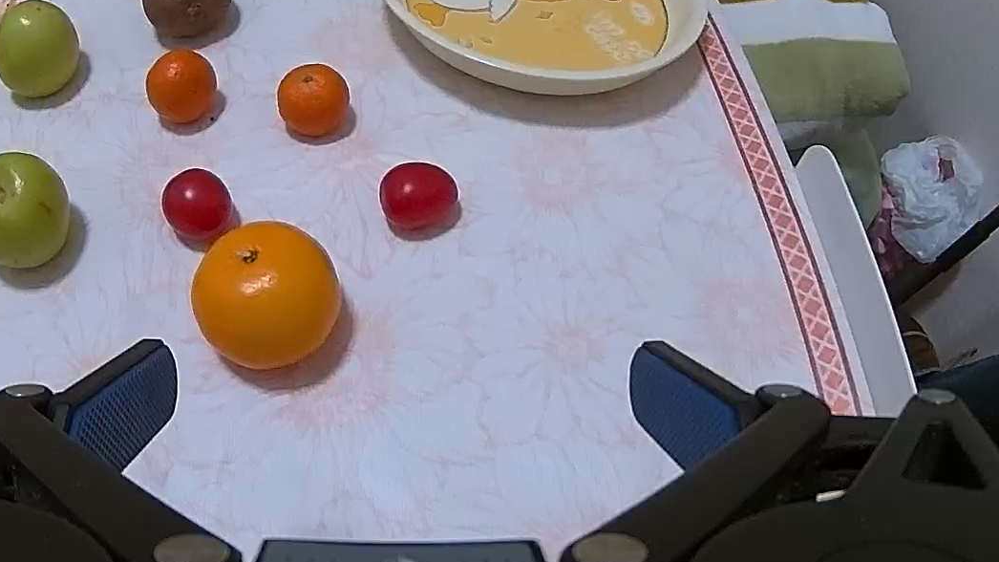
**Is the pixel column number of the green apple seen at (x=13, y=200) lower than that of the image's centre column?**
Yes.

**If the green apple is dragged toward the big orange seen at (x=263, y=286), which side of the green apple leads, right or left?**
Right.

